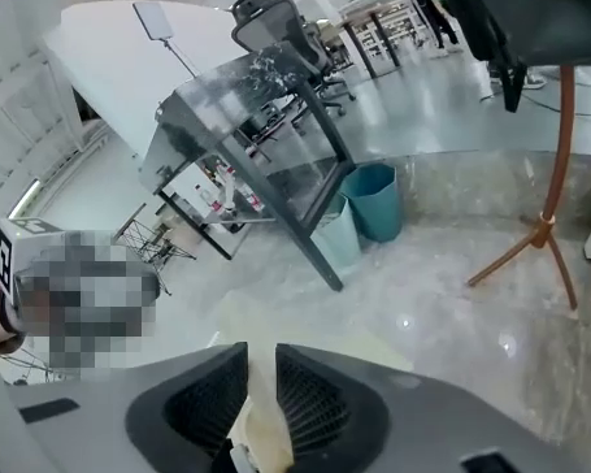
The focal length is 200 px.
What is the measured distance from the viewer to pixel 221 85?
15.38 inches

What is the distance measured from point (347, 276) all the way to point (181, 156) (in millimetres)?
800

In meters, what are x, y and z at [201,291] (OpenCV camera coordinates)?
(-0.734, 0.436, 1.397)

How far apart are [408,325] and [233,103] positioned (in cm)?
84.3

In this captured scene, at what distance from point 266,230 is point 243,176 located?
1022 mm

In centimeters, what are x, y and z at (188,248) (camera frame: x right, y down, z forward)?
(-128.0, 13.6, 214.2)

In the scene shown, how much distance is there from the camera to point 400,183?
2.722 ft

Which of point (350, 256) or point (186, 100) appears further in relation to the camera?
point (350, 256)

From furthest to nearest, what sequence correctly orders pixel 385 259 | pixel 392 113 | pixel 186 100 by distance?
pixel 392 113 → pixel 385 259 → pixel 186 100

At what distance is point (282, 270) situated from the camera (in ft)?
3.658

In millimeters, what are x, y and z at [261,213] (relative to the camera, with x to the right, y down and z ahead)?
(-147, -102, 853)

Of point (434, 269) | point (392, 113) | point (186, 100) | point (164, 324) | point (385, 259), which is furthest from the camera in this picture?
point (164, 324)

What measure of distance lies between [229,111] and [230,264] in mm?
1214

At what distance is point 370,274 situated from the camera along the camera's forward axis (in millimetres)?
817

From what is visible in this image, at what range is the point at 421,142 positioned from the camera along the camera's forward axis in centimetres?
73.0

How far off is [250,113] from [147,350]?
1.853m

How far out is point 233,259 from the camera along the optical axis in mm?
1482

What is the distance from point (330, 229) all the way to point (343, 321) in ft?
1.189

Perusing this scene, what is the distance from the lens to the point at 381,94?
1.504 metres

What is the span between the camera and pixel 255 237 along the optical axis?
5.025ft

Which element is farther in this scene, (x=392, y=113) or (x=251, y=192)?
(x=392, y=113)

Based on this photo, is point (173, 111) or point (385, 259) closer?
point (173, 111)

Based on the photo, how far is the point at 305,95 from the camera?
2.152ft
